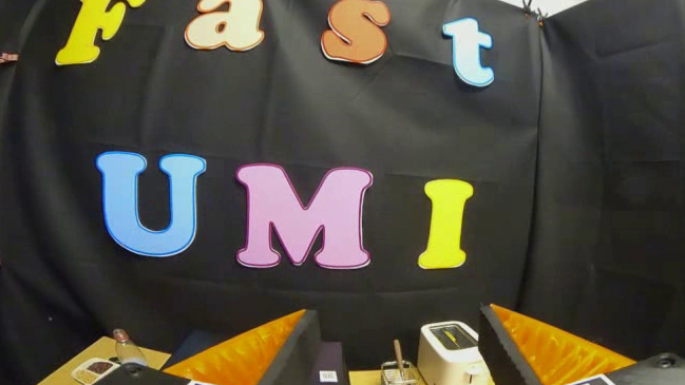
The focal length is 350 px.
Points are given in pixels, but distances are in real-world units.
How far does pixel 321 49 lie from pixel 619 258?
109.0 centimetres

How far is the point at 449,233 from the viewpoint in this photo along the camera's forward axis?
96.1cm

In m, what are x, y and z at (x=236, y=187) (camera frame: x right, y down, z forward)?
(-0.280, -0.012, 0.885)

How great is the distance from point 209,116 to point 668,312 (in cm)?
133.7

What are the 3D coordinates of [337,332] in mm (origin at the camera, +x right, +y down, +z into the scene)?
(-30, 456, 910)

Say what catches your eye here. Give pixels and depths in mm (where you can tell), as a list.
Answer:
- small wire holder [401, 382]
- white pop-up toaster [453, 359]: 618 mm
- glass bottle [128, 347]

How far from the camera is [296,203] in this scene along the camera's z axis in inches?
35.50

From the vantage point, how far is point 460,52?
100.0 centimetres

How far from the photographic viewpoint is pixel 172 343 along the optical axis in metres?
0.846

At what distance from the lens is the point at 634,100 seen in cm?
67.9

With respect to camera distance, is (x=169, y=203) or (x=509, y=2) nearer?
(x=169, y=203)

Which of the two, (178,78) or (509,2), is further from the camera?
(509,2)

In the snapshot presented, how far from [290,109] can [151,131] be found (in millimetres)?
408

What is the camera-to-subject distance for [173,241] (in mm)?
857

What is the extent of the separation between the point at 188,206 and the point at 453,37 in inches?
39.74

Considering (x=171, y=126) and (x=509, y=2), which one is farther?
(x=509, y=2)

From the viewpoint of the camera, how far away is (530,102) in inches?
40.85

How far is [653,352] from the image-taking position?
20.01 inches
